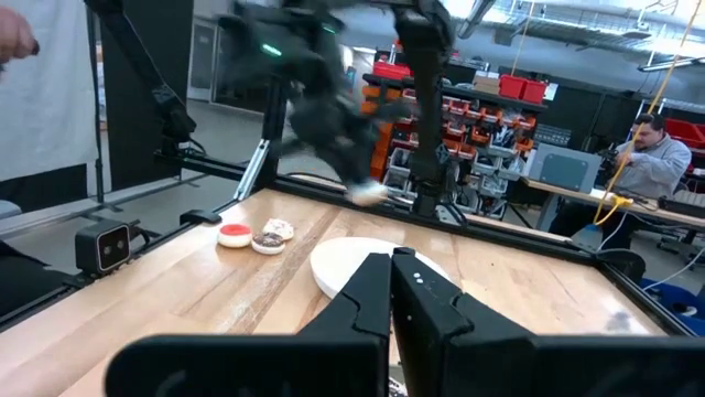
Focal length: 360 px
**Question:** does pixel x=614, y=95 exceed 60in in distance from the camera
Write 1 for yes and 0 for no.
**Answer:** 1

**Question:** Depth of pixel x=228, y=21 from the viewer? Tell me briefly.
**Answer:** Pixel x=228, y=21 appears at a camera distance of 0.333m.

